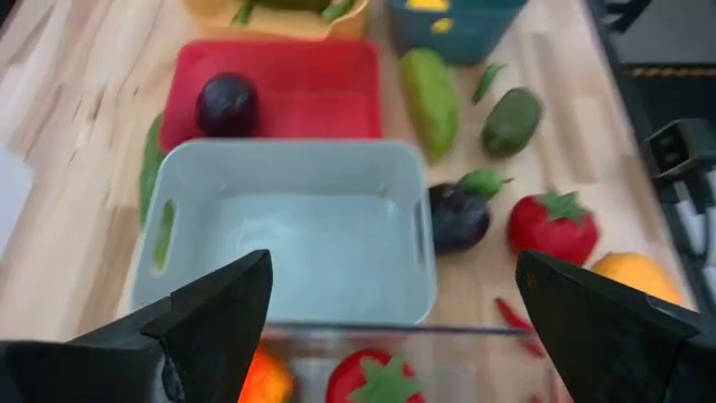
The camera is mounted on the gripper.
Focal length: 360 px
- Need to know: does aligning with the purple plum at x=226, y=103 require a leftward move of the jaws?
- Yes
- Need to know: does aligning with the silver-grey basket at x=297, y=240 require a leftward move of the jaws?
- Yes
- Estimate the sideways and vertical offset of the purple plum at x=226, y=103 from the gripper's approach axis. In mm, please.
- Aligning the claw with the purple plum at x=226, y=103 in gripper coordinates takes 132 mm left and 31 mm up.
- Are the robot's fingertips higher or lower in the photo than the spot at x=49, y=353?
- The robot's fingertips are higher in the photo.
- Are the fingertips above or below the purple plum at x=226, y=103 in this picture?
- The fingertips appear below the purple plum at x=226, y=103 in the picture.
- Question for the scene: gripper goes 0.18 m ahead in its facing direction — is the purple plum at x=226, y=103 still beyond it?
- Yes
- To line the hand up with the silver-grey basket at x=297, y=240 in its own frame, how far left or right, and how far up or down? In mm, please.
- To line the gripper up with the silver-grey basket at x=297, y=240 in its own frame, it should move 69 mm left and 85 mm down.
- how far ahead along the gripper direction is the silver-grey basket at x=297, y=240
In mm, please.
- The forward distance from the fingertips along the gripper's pointing direction to the silver-grey basket at x=297, y=240 is 199 mm.
